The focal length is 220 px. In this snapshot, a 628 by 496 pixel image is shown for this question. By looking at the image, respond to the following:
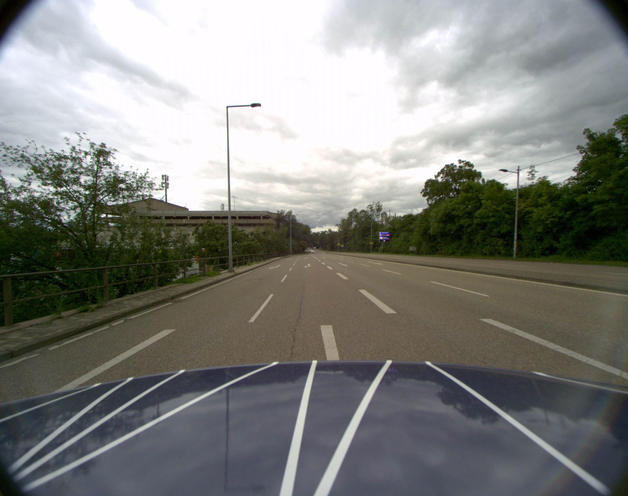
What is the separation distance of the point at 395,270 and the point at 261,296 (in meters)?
10.5

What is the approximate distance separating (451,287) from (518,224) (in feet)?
54.2

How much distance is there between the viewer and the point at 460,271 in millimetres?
12633

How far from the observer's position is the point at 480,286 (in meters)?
8.81

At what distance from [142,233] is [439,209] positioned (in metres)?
30.4

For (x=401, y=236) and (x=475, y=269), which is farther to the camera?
(x=401, y=236)

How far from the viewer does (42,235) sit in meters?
5.90

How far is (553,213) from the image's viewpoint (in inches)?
651

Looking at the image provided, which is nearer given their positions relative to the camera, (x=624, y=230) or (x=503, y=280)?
(x=503, y=280)

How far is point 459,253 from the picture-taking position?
88.9 ft

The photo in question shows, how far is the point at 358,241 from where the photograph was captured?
74.8m

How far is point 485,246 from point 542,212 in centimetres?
722

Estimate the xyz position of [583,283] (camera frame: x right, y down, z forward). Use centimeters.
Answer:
(958, 119, 788)

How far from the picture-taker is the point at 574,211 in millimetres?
15743

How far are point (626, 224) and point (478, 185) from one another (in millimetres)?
11337

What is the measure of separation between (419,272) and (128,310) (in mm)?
14053

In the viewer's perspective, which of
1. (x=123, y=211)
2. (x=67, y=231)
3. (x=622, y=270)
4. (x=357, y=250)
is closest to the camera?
(x=67, y=231)

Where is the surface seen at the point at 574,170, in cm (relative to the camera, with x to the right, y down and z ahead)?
(1900, -588, 1616)

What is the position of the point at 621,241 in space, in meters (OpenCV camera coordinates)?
(18.98, -0.53, 13.66)

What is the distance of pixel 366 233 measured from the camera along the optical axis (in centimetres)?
6669

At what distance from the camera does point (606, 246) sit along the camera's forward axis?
14.2 meters

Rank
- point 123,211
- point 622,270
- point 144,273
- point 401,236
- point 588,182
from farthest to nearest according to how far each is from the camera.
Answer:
point 401,236 > point 588,182 > point 622,270 > point 144,273 > point 123,211

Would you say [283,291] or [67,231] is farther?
[283,291]
